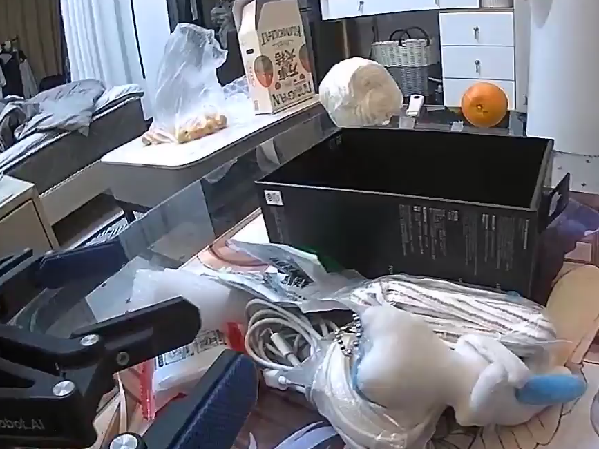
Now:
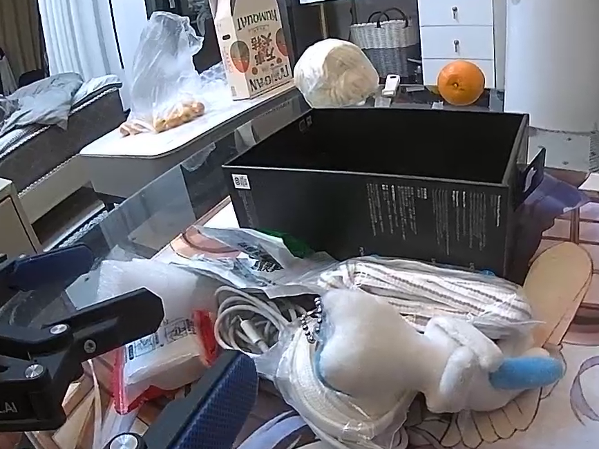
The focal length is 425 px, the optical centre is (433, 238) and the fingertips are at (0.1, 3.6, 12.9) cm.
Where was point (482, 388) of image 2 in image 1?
[509, 403]
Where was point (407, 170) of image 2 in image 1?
[438, 192]
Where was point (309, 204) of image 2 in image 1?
[339, 222]
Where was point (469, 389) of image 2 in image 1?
[496, 404]
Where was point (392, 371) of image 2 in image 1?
[426, 386]
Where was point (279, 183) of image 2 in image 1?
[311, 201]
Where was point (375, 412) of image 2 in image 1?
[408, 423]
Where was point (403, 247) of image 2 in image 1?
[432, 267]
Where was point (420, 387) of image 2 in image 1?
[450, 402]
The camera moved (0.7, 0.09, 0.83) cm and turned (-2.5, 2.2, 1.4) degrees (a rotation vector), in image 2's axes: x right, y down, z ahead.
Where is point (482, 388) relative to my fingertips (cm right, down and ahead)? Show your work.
Same point in image 1: (509, 403)
Lens distortion: too large to triangulate
Depth by eye: about 15.5 cm
Right of the camera: about 1.9 cm
Down from the camera: about 5.7 cm
From the fingertips = (right, down, depth) - fingertips = (1.9, 5.7, 15.5) - (0.1, 3.6, 12.9) = (1.8, 2.1, 2.6) cm
Between the fingers? no
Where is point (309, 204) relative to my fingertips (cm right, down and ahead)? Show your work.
Same point in image 1: (339, 222)
Lens distortion: too large to triangulate
Depth by eye: about 24.4 cm
Right of the camera: about -7.4 cm
Down from the camera: about -2.0 cm
From the fingertips = (right, down, depth) - fingertips = (-7.4, -2.0, 24.4) - (0.1, 3.6, 12.9) = (-7.5, -5.6, 11.5) cm
Between the fingers? no
